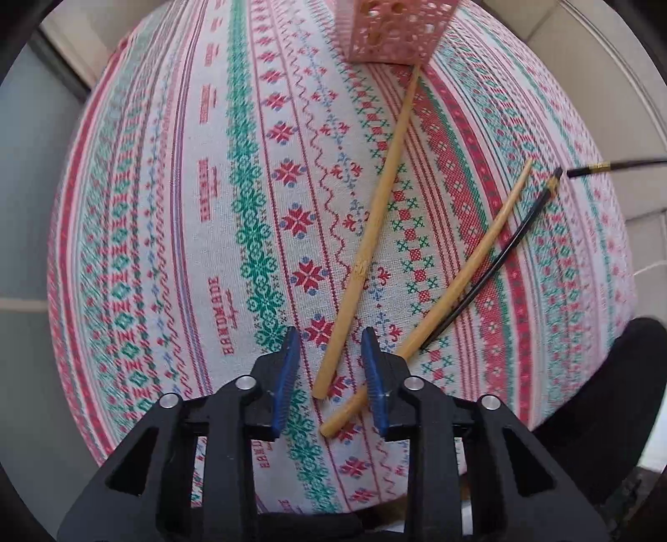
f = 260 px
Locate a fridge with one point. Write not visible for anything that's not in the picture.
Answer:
not visible
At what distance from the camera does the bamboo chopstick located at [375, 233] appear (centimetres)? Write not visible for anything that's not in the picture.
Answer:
12.9 centimetres
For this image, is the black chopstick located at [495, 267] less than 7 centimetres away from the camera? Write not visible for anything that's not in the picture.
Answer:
no
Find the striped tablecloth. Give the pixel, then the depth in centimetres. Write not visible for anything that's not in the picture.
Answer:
[166, 249], 12.6 centimetres
